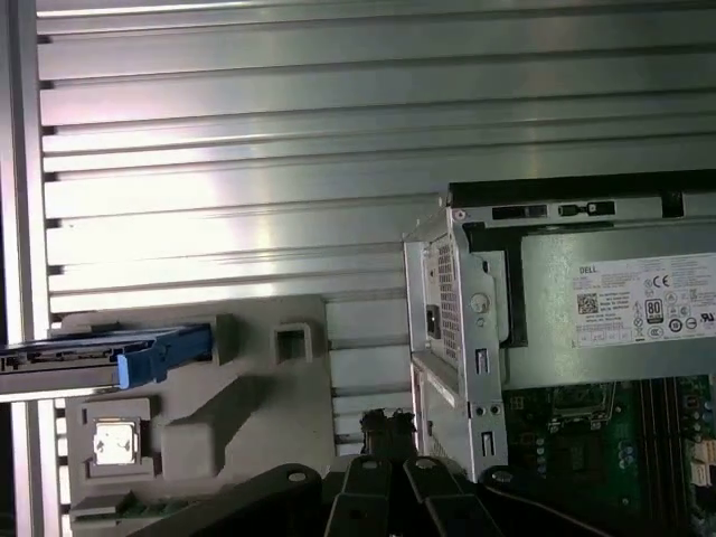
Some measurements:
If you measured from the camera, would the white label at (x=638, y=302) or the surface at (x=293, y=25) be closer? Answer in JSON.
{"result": "white label at (x=638, y=302)"}
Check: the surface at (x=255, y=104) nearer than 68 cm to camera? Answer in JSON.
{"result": true}
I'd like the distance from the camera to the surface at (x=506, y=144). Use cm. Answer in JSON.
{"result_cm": 37.9}
